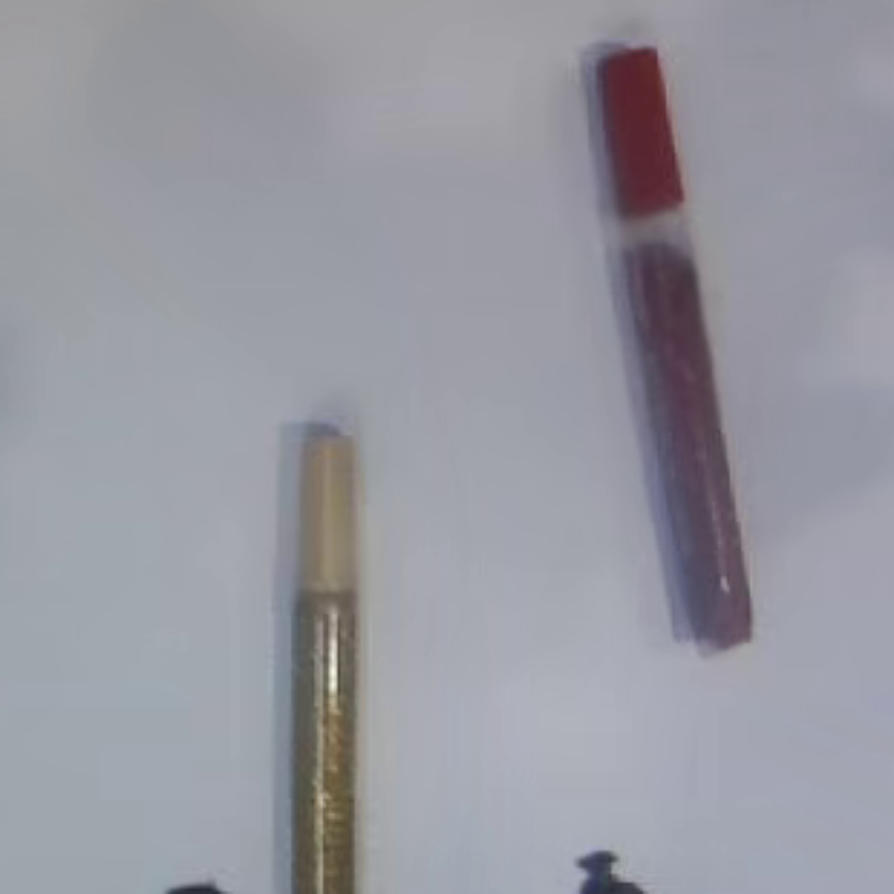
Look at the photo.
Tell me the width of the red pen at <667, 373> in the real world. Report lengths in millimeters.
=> 15 mm
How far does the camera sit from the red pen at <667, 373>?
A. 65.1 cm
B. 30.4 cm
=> B
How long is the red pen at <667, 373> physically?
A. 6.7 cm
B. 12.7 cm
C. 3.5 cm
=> B
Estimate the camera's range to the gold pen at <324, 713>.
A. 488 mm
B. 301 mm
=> B
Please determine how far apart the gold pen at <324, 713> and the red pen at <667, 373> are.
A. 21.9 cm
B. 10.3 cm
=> B
